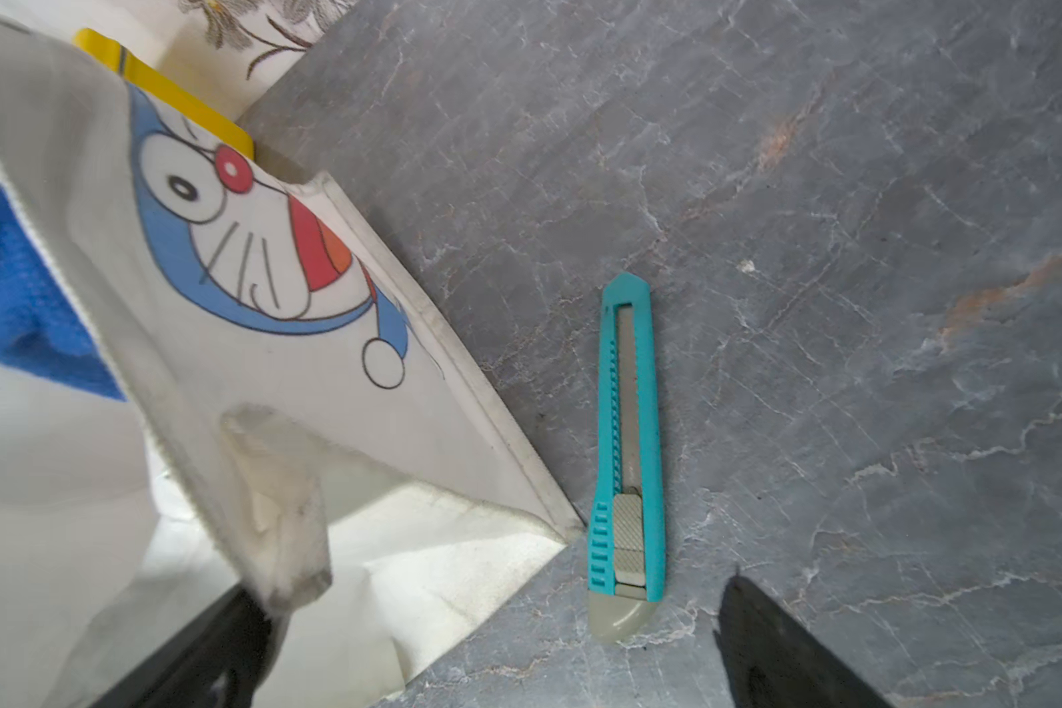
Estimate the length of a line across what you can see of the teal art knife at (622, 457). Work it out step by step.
Real size ≈ 2.8 cm
Opposite edges: (598, 457), (660, 457)
Apparent size = 660 - 598 = 62 px
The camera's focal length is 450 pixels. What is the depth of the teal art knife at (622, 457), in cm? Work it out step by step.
Depth = focal length × real size / apparent size = 450 × 2.8 / 62 = 20.3 cm
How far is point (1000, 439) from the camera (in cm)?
15.4
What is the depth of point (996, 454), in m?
0.154
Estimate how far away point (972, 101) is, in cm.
17.8
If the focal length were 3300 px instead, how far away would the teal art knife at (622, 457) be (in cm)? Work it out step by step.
Depth = focal length × real size / apparent size = 3300 × 2.8 / 62 = 149.0 cm
